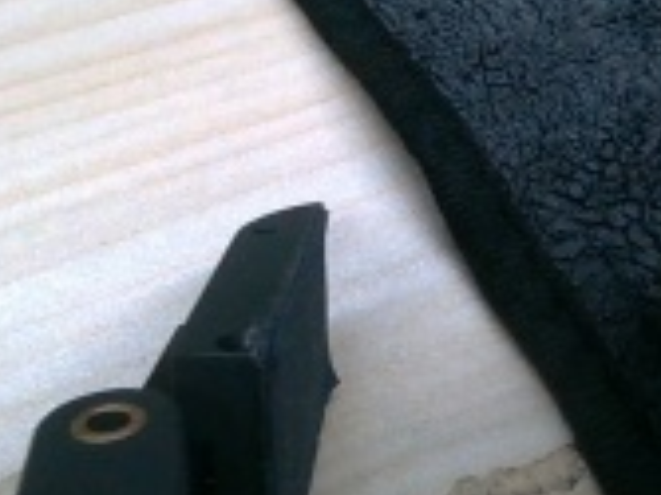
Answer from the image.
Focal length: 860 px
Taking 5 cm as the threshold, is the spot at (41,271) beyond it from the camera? yes
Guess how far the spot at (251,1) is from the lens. Estimated at 14.0 cm.
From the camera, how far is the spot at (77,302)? Estimated at 11.7 cm.
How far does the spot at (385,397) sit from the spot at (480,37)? Straight line: 5.8 cm.
